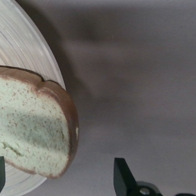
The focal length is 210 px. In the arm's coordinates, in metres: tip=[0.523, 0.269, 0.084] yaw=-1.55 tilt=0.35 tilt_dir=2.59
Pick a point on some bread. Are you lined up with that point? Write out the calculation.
Bread: pixel (17, 123)
Spot straight below the gripper: (69, 141)
Error right in the image ~ -0.055 m
Error up in the image ~ 0.007 m
Image right, in the arm's axes = (cos(yaw), sin(yaw)) = (cos(-1.55), sin(-1.55)) = (0.021, -1.000)
Image up, in the arm's axes = (-sin(yaw), cos(yaw)) = (1.000, 0.021)
Move = error right * image right + error up * image up = -0.055 * (0.021, -1.000) + 0.007 * (1.000, 0.021) = (0.006, 0.055) m
Target = tip + move = (0.523, 0.269) + (0.006, 0.055) = (0.529, 0.324) m
Length of the move = sqrt(0.006**2 + 0.055**2) = 0.055 m
Lined up (within 0.02 m)? 0.055 >= 0.02, so no
